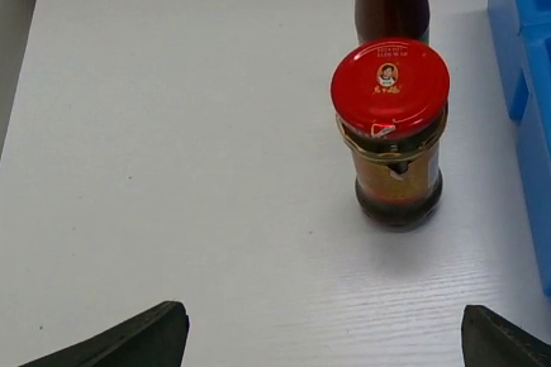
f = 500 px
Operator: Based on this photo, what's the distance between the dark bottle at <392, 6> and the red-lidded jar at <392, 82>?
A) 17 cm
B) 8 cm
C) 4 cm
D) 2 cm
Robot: B
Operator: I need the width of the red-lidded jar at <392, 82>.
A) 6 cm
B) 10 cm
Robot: A
